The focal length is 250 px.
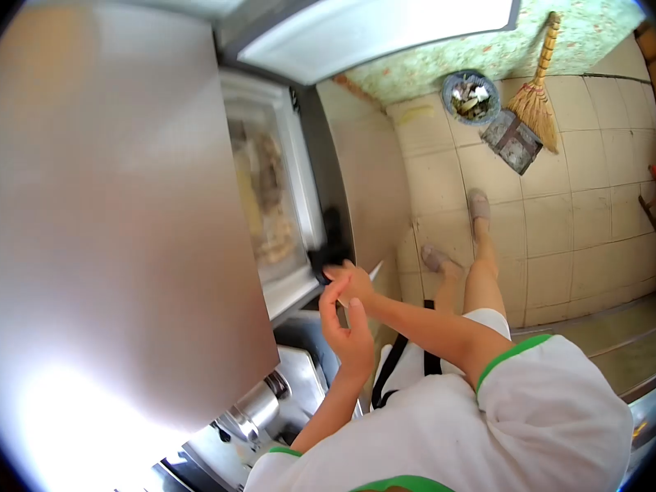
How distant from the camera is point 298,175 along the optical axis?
1.809 ft

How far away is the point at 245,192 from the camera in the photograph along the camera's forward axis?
0.463 meters

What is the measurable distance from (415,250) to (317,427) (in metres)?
1.058

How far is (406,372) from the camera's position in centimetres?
40.6

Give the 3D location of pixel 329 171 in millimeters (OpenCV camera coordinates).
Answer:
(3, -170, 558)

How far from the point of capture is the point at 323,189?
579 millimetres

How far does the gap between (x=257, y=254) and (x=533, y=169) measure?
1.168 m

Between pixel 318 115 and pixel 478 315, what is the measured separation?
1.885 feet

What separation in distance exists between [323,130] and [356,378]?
50.6cm

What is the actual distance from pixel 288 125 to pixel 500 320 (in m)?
0.662

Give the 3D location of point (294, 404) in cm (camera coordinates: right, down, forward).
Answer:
(-10.3, 49.2, 66.6)

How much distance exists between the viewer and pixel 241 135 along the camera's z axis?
436 mm

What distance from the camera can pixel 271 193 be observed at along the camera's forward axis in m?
0.506

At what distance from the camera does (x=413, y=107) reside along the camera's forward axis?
1.017 metres

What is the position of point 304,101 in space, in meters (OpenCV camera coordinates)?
(-0.057, -0.342, 0.527)

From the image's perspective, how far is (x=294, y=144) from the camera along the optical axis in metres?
0.544

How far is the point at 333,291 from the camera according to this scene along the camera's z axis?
0.326m
